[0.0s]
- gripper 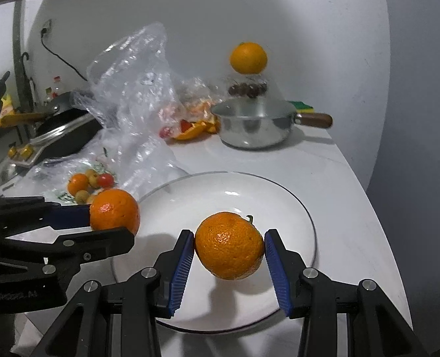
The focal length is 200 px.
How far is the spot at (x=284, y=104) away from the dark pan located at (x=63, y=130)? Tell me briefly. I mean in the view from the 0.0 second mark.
roughly 53.9 centimeters
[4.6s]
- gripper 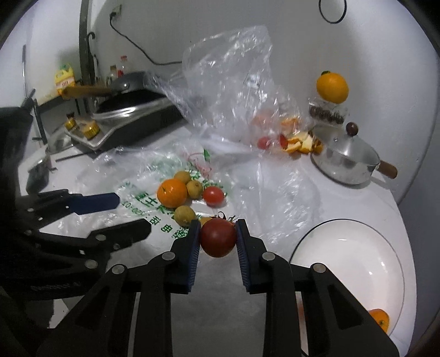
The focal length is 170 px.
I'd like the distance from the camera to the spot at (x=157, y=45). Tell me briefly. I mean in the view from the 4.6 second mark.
53.8 centimeters, roughly.
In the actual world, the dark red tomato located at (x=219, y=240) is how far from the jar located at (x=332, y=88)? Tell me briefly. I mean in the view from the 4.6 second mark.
Just about 45.7 centimeters.
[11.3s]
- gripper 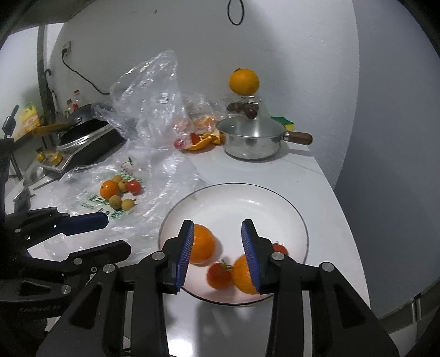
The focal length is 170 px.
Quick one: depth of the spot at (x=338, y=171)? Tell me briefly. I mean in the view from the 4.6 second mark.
The spot at (x=338, y=171) sits about 25.6 centimeters away.
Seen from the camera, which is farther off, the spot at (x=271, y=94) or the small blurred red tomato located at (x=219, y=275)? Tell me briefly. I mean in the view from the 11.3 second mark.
My answer is the spot at (x=271, y=94).
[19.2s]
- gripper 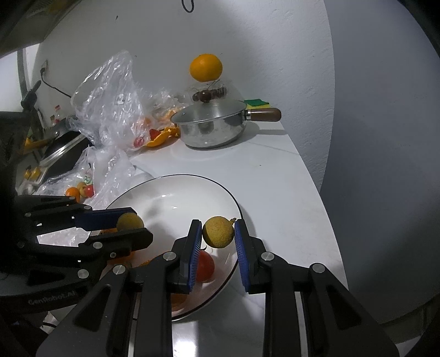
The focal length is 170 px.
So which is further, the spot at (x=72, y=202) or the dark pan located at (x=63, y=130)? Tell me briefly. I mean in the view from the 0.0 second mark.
The dark pan located at (x=63, y=130), by depth.
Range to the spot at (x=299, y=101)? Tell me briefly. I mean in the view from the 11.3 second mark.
54.8 centimeters or so.
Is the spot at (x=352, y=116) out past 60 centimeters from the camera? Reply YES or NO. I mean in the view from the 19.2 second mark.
NO
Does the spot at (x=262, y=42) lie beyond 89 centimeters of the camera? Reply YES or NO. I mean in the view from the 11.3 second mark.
NO
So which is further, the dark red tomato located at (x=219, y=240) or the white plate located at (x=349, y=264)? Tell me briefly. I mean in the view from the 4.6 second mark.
My answer is the white plate.
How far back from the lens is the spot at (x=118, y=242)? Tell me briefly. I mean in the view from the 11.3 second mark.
I'd estimate 11.7 centimeters.
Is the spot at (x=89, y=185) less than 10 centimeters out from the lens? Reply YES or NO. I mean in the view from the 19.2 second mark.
NO
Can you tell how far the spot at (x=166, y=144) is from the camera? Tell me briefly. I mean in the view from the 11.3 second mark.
It's about 40.5 centimeters away.
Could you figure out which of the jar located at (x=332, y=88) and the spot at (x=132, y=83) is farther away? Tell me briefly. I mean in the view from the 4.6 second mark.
That's the spot at (x=132, y=83).
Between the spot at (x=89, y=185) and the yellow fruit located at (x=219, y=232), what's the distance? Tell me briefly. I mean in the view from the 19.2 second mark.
Roughly 28.7 centimeters in a straight line.
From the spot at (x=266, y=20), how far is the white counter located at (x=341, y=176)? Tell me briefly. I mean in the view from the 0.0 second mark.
Roughly 51.4 centimeters.
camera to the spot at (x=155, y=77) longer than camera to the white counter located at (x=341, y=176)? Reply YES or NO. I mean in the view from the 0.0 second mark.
YES
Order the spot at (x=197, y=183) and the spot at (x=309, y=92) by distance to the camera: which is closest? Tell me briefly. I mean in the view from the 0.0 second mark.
Should be the spot at (x=197, y=183).
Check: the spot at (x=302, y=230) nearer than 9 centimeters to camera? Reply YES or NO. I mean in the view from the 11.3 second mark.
NO
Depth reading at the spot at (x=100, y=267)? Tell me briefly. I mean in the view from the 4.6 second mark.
6.8 centimeters, roughly.
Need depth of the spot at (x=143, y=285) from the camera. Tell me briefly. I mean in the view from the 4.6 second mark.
The spot at (x=143, y=285) sits about 5.5 centimeters away.
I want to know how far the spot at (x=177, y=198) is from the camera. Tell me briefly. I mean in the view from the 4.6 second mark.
The spot at (x=177, y=198) sits about 20.9 centimeters away.
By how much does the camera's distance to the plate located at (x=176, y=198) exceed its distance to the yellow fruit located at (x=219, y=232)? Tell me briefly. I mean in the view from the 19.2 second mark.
Estimated 9.9 centimeters.
